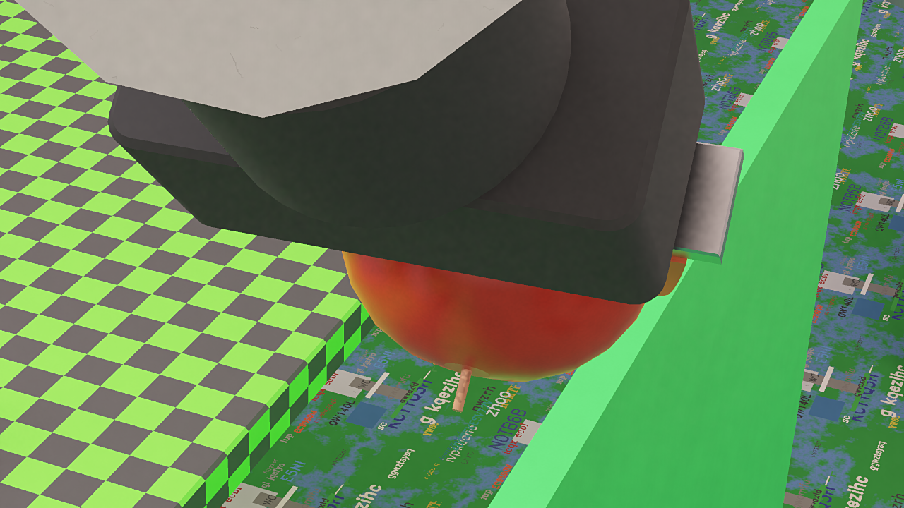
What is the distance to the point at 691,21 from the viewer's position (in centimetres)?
33.8

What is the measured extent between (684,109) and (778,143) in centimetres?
67.2

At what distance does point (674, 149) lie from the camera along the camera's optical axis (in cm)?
34.5

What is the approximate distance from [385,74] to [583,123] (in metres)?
0.126

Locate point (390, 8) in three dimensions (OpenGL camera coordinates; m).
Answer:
(-0.007, 0.027, -0.200)

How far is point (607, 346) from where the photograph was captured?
0.440 m

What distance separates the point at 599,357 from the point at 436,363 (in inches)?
13.52

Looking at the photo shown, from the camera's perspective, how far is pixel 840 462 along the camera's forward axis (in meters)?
2.050

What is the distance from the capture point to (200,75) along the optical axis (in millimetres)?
191

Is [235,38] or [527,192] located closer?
[235,38]

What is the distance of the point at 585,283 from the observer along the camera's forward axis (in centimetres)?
35.9

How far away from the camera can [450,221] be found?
1.114 feet

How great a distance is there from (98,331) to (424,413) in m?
1.134

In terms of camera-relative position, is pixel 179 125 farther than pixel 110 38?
Yes

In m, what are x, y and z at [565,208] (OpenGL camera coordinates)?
(0.020, 0.008, -0.322)

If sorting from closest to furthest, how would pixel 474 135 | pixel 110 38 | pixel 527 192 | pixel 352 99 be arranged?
pixel 110 38 → pixel 352 99 → pixel 474 135 → pixel 527 192

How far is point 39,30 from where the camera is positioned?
52.45 inches

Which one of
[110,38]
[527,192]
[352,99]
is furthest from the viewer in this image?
[527,192]

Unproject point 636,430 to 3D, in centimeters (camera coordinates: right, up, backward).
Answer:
(8.3, -7.9, -81.9)

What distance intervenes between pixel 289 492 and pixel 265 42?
1.807 metres

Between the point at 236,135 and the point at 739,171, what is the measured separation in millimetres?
125

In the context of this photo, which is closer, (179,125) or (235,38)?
(235,38)

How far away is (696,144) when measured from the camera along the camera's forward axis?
0.376 m
